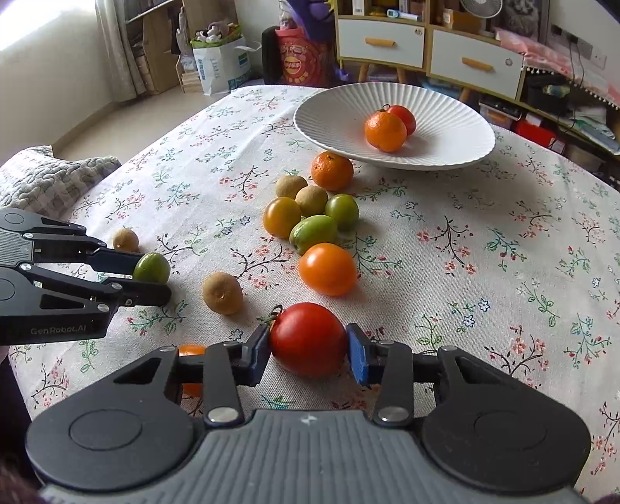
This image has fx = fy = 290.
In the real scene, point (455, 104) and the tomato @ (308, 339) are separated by 33 cm, point to point.
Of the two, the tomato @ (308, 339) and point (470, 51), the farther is point (470, 51).
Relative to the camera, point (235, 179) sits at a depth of 28 cm.
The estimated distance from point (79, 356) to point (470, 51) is 128 cm.
